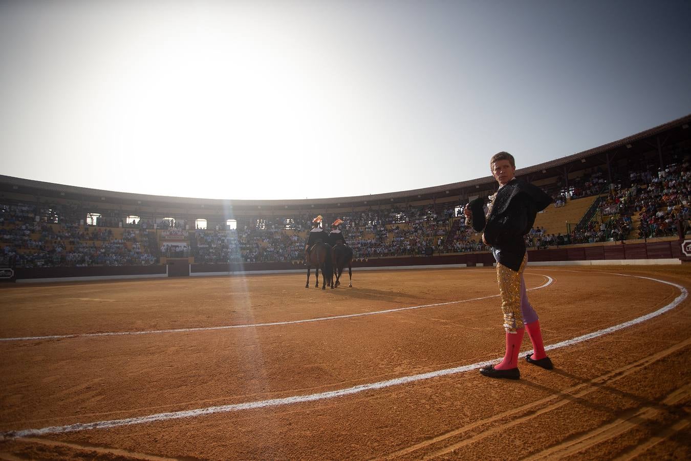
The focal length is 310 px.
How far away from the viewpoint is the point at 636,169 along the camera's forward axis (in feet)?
80.9

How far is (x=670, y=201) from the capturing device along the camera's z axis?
63.6ft

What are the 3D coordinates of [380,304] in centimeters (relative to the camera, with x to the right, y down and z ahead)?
(82, 173, 736)

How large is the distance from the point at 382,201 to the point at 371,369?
39082mm

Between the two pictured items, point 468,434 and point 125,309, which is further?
point 125,309

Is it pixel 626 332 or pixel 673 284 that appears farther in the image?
pixel 673 284

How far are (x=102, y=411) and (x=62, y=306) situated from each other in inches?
348

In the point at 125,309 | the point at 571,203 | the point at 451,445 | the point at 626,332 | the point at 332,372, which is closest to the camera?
the point at 451,445

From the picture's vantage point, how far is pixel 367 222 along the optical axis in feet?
140

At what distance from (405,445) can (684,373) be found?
2459 millimetres

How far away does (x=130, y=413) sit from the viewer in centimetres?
227

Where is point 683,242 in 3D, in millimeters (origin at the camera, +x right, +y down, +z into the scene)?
(17552, 599, 16266)

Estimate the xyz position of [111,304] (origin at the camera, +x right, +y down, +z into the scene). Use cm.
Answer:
(-664, 208, 887)

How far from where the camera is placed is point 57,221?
31.2m

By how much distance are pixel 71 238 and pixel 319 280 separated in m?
28.8

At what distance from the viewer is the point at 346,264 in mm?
13961

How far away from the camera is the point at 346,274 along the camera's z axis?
2312 centimetres

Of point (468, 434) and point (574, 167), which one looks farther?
point (574, 167)

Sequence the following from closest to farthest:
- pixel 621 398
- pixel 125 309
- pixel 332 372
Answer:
pixel 621 398 < pixel 332 372 < pixel 125 309

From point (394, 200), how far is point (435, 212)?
5.41 metres

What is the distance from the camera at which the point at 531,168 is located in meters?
28.9

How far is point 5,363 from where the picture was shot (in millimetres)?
3555

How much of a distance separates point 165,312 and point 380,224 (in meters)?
36.1
